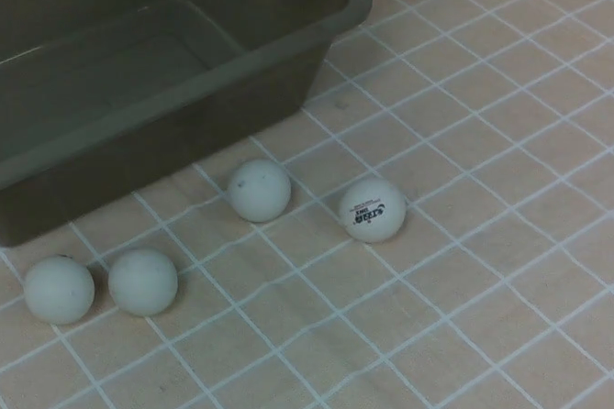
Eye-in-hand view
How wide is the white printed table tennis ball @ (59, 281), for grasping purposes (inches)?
1.5 inches wide.

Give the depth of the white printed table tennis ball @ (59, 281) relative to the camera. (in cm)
The white printed table tennis ball @ (59, 281) sits about 45.8 centimetres away.

